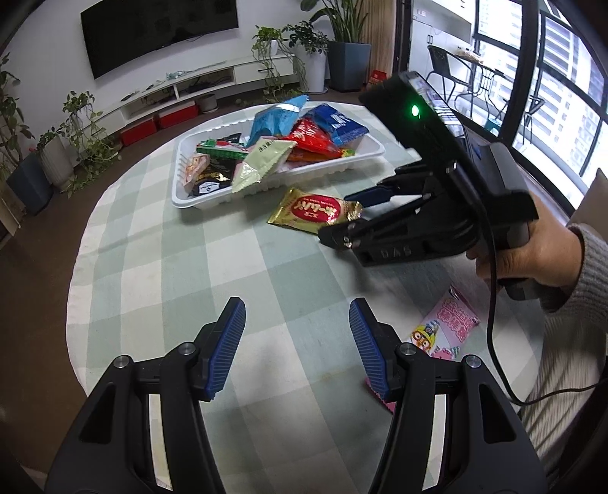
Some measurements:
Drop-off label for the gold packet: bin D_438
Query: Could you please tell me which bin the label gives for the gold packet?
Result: The label gives bin D_438 for the gold packet.
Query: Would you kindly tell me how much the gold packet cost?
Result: Sorry, the photo can't show its price.
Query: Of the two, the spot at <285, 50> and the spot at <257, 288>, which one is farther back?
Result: the spot at <285, 50>
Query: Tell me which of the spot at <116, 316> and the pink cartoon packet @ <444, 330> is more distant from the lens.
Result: the spot at <116, 316>
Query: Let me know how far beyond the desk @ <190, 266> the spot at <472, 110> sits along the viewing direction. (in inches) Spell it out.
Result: sixty-two inches
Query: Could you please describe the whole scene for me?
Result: A table with a checked cloth holds a white tray of colourful packets, with a couple more packets lying outside it. A hand on the right holds a black gripper device near a gold packet, and two dark gripper fingers are visible at the bottom. Behind the table are a wall-mounted television, a low white cabinet, potted plants and large windows.
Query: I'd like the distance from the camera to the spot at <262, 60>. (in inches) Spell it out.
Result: fifty-eight inches
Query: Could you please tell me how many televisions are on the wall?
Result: One television.
